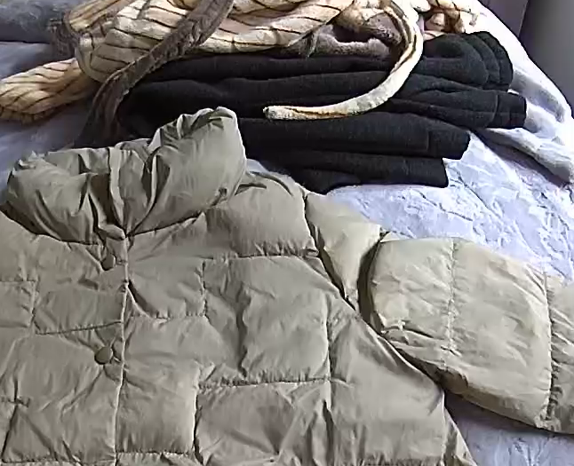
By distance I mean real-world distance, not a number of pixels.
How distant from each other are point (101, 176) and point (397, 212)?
292 mm

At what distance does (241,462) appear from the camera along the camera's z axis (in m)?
0.334

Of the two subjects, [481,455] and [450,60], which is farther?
[450,60]

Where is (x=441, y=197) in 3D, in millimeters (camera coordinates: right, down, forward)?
(164, -43, 571)

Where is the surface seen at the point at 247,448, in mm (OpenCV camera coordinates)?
(-25, 144, 348)

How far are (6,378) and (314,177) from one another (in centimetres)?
35.8

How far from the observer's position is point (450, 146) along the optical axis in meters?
0.584

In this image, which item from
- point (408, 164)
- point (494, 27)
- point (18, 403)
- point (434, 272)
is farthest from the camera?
point (494, 27)

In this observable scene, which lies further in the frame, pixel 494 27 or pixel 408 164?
pixel 494 27

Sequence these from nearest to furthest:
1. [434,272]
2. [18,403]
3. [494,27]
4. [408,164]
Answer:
[18,403]
[434,272]
[408,164]
[494,27]

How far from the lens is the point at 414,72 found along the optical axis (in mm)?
609

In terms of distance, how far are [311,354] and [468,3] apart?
59.5 cm

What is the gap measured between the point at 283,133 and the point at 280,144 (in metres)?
0.012

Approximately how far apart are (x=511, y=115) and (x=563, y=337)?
0.316 m

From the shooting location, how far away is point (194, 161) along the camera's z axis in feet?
1.586

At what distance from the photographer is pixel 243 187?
51.4 cm

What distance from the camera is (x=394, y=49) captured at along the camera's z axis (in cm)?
61.7

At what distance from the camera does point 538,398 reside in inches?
15.27

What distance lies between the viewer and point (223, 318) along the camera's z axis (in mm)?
429

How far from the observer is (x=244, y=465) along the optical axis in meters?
0.331

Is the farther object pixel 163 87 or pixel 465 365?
pixel 163 87

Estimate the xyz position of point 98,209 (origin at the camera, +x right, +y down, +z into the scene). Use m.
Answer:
(-0.169, -0.026, 0.479)

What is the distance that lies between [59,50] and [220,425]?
2.415 ft
